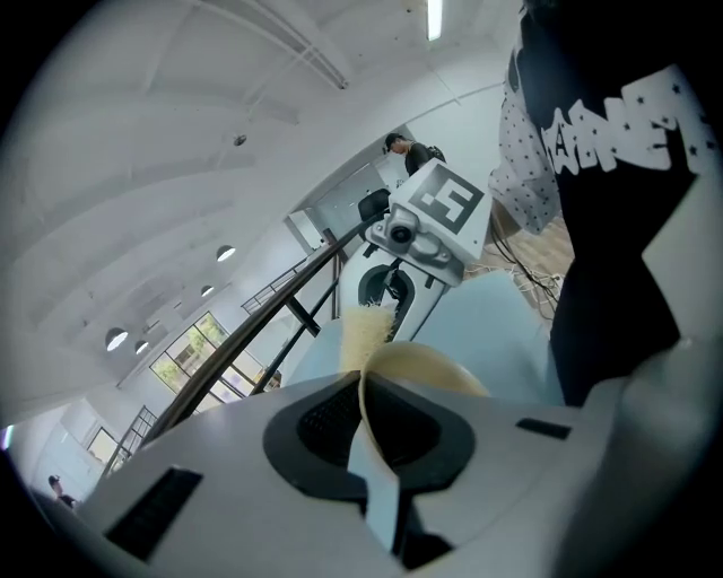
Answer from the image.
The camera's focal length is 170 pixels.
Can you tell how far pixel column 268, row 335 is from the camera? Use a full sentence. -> From the viewpoint of this photo, pixel column 268, row 335 is 5828 millimeters away.
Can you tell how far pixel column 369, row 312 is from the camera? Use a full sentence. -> From the viewpoint of this photo, pixel column 369, row 312 is 129 millimeters away.
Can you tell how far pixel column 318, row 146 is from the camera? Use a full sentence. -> From the viewpoint of this photo, pixel column 318, row 146 is 2878 millimeters away.
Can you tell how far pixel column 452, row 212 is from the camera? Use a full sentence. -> From the viewpoint of this photo, pixel column 452, row 212 is 137 millimeters away.
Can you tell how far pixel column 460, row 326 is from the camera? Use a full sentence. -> From the viewpoint of this photo, pixel column 460, row 326 is 411 millimeters away.
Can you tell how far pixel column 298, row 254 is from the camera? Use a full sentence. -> From the viewpoint of this photo, pixel column 298, row 254 is 4685 millimeters away.
